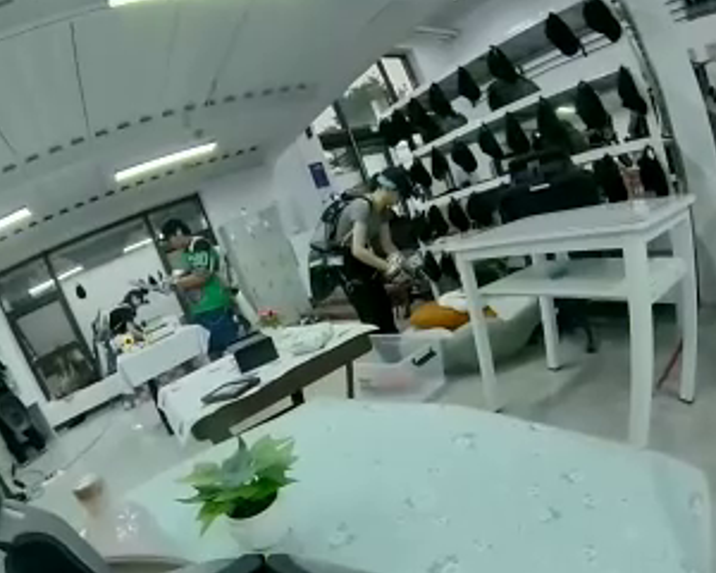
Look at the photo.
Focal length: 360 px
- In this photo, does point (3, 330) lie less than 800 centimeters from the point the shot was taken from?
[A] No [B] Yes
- [B]
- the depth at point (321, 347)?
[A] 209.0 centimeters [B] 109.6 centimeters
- [B]
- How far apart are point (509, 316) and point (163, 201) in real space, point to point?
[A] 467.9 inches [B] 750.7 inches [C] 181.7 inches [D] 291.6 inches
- [C]
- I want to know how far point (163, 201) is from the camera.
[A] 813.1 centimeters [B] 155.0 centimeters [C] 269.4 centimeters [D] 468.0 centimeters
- [D]
